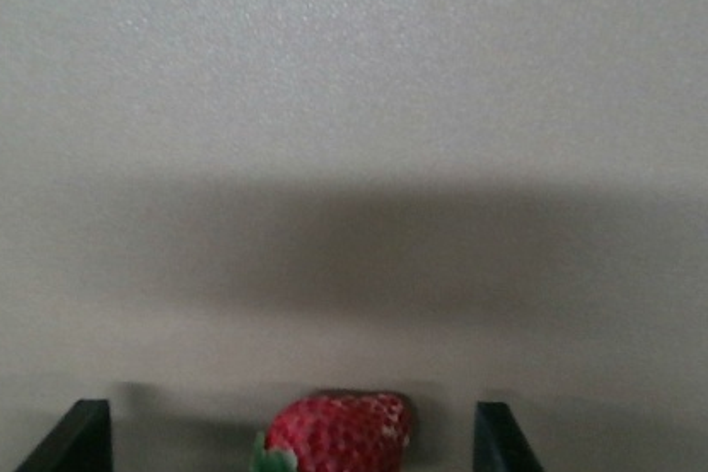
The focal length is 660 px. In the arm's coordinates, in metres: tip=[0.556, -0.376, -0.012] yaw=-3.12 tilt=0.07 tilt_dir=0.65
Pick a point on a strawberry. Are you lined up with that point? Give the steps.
Strawberry: at (326, 460)
Spot straight below the gripper: (293, 420)
Error right in the image ≈ 0.010 m
Error up in the image ≈ 0.005 m (measured parallel to the ground, though from here the point appears below the landing spot)
Image right, in the arm's axes = (cos(yaw), sin(yaw)) = (cos(-3.12), sin(-3.12)) = (-1.000, -0.022)
Image up, in the arm's axes = (-sin(yaw), cos(yaw)) = (0.022, -1.000)
Move = error right * image right + error up * image up = 0.010 * (-1.000, -0.022) + 0.005 * (0.022, -1.000) = (-0.010, -0.005) m
New position = tip + move = (0.556, -0.376) + (-0.010, -0.005) = (0.546, -0.381) m
Length of the move = sqrt((-0.010)^2 + (-0.005)^2) = 0.011 m
Lined up (within 0.02 m)? 0.011 < 0.02, so yes
